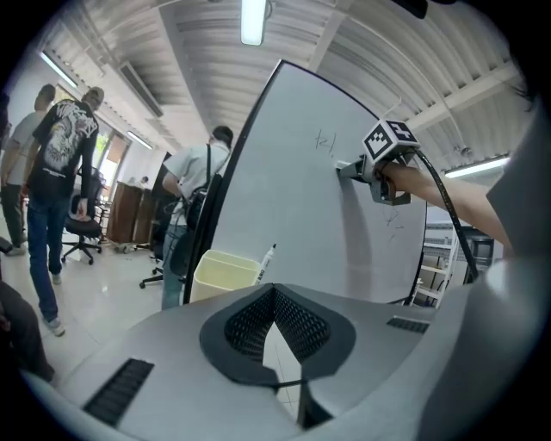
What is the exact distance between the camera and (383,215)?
1.415 feet

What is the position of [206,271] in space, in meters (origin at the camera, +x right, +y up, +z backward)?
(-0.134, -0.101, -0.226)

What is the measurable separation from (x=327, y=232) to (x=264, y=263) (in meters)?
0.216

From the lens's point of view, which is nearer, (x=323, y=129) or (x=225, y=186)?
(x=225, y=186)

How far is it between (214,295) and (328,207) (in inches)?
13.61

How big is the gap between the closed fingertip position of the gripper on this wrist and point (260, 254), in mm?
205

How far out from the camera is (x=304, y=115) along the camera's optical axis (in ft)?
1.126

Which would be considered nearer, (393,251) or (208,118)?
(393,251)

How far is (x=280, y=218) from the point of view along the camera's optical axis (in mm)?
321

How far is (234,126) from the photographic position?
2.425 m

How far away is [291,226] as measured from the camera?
32.9 centimetres

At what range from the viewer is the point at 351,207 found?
381mm

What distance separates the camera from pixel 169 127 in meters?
2.480

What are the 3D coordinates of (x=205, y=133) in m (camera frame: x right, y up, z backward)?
(-1.708, 2.133, -2.621)

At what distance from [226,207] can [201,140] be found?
161.55 inches

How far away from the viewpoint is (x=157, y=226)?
3.734 ft

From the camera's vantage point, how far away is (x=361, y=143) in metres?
0.405

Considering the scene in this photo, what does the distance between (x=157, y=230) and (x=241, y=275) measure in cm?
151.9

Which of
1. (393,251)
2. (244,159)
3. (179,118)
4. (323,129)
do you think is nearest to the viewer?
(244,159)

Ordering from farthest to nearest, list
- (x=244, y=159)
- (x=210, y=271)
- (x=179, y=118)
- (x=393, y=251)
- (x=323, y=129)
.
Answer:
(x=179, y=118) > (x=393, y=251) > (x=323, y=129) > (x=244, y=159) > (x=210, y=271)

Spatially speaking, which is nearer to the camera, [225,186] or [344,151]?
[225,186]

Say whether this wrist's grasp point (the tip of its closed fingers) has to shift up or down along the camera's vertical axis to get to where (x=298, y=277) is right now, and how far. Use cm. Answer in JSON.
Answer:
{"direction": "down", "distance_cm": 10.5}

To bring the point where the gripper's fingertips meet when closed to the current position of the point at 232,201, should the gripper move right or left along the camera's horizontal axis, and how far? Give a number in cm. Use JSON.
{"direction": "left", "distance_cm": 10.6}

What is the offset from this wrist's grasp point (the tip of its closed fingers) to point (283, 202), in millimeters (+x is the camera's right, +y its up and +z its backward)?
(14, 96, -214)

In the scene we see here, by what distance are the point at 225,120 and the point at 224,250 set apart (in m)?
3.111

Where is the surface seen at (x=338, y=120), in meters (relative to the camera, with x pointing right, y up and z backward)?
(0.234, 0.366, -0.379)

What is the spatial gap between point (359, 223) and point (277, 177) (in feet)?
1.015
